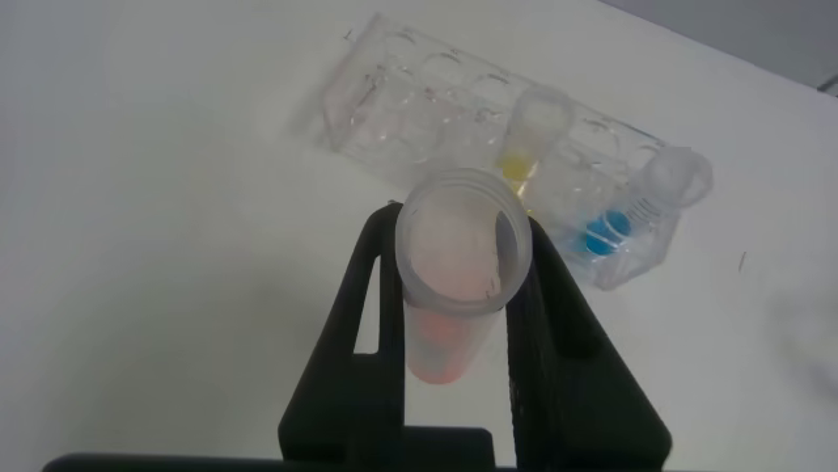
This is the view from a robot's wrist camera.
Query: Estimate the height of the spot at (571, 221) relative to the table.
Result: Relative to the table, the height of the spot at (571, 221) is 2.3cm.
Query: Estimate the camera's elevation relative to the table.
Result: The camera is 30.6cm above the table.
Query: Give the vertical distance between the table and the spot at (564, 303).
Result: Relative to the table, the height of the spot at (564, 303) is 21.7cm.
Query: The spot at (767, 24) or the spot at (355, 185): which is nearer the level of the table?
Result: The one that's lower is the spot at (355, 185).
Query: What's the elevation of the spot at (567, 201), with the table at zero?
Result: The spot at (567, 201) is 2.9cm above the table.
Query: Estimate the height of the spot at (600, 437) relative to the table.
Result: Measured up from the table, the spot at (600, 437) is at 23.4cm.
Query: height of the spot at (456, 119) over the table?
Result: The spot at (456, 119) is 2.0cm above the table.
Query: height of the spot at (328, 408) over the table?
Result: Measured up from the table, the spot at (328, 408) is at 22.9cm.
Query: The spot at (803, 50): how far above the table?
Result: Measured up from the table, the spot at (803, 50) is at 2.5cm.
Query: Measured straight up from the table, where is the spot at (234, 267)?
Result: Measured up from the table, the spot at (234, 267) is at 0.0cm.
